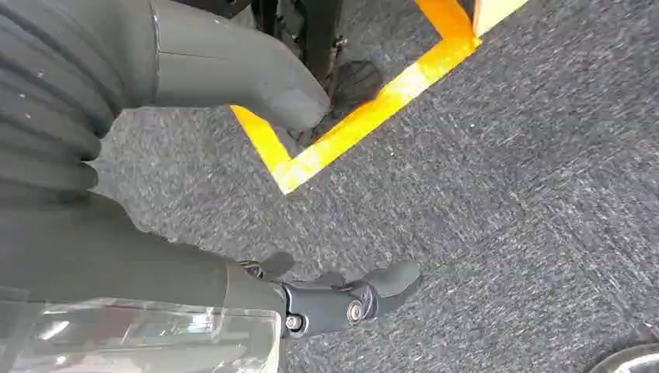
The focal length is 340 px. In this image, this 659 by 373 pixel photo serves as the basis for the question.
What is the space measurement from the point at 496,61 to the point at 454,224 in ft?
1.09

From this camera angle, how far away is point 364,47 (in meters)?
0.73

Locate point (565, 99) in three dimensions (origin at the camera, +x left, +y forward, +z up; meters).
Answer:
(-0.433, 0.612, 0.164)

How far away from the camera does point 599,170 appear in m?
0.59

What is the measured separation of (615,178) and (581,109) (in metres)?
0.13

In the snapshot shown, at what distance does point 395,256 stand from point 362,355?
223 millimetres

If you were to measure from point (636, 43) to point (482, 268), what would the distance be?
0.48 m

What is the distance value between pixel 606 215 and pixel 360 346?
52.4 cm

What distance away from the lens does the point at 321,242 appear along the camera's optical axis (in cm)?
75.0

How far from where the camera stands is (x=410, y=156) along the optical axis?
0.69 meters

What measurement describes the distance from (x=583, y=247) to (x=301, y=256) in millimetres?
543

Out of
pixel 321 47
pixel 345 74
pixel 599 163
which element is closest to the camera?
pixel 321 47

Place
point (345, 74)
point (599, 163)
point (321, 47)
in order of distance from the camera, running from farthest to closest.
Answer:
point (345, 74) → point (599, 163) → point (321, 47)

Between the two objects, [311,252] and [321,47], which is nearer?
[321,47]

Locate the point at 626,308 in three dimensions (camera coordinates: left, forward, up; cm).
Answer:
(-50.6, 56.8, -20.4)

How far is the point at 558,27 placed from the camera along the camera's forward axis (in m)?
0.62

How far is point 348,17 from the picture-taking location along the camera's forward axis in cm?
74.9

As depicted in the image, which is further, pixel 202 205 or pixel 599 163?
pixel 202 205

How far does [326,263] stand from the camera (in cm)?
74.4

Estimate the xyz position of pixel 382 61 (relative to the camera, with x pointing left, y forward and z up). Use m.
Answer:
(-0.113, 0.721, 0.274)

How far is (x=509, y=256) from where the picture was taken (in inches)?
24.71

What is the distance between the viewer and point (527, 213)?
24.48 inches
